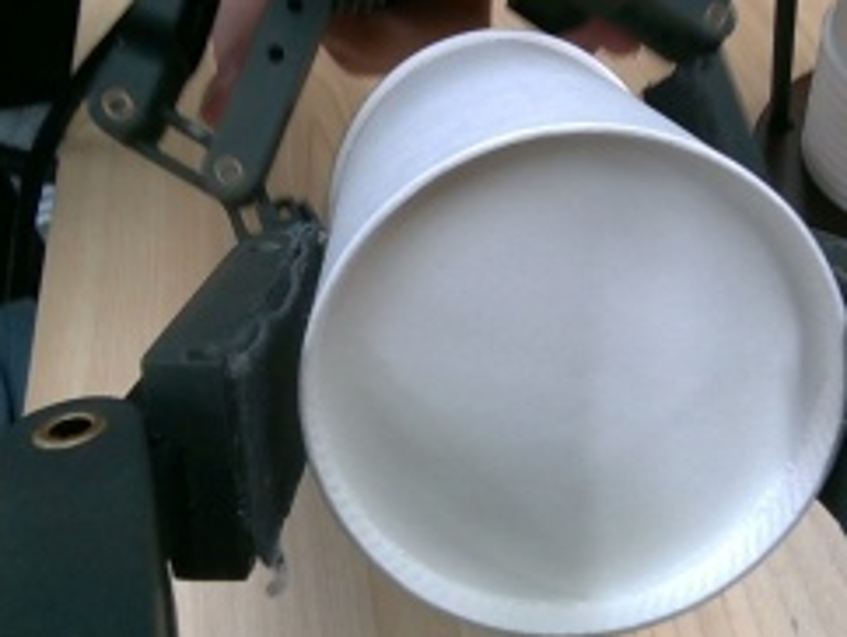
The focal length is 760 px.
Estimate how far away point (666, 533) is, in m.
0.082
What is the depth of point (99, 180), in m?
0.348
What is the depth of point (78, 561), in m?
0.053
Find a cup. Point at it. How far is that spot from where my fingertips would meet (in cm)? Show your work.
Where the fingertips would meet: at (538, 282), depth ≈ 11.2 cm
Cup: at (579, 397), depth ≈ 7.8 cm
Ahead = object depth - fingertip depth = 7.8 - 11.2 = -3.4 cm
Right of the fingertips ≈ 0.2 cm
Down from the fingertips ≈ 1.0 cm
Distance = sqrt(ahead^2 + right^2 + down^2) = sqrt((-3.4)^2 + 0.2^2 + 1.0^2) = 3.5 cm
